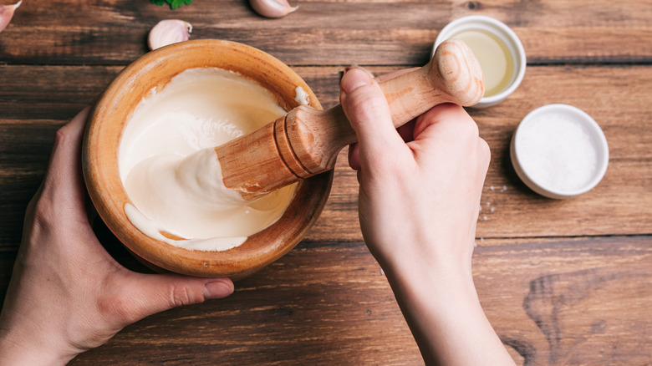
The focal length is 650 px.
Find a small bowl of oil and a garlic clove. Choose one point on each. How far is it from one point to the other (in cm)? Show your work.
Small bowl of oil: at (490, 53), depth ≈ 46.9 cm
Garlic clove: at (169, 33), depth ≈ 44.3 cm
Gap across the image ≈ 22.5 cm
Depth gap = 46.9 - 44.3 = 2.6 cm
Straight-line distance = √(gap across the image² + depth gap²) = √(22.5² + 2.6²) = 22.6 cm
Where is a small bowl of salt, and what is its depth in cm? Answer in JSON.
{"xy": [559, 151], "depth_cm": 45.8}
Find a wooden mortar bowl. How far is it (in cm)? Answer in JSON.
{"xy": [122, 113], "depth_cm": 34.4}
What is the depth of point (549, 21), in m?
0.486
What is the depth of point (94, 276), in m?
0.374
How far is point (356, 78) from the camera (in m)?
0.319
